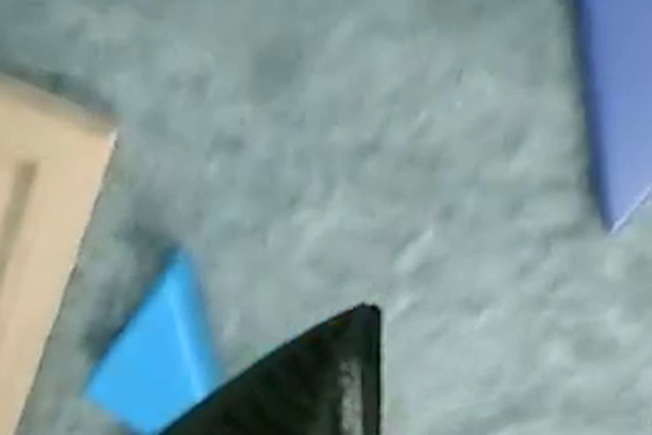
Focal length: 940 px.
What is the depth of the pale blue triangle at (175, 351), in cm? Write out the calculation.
True size ≈ 2.7 cm
Edges: (124, 424), (204, 311)
Apparent size = sqrt((204 - 124)^2 + (424 - 311)^2) = 138 px
Depth = focal length * true size / apparent size = 940 * 2.7 / 138 = 18.4 cm
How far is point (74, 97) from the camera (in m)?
0.17
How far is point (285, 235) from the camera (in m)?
0.18
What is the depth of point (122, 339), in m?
0.18
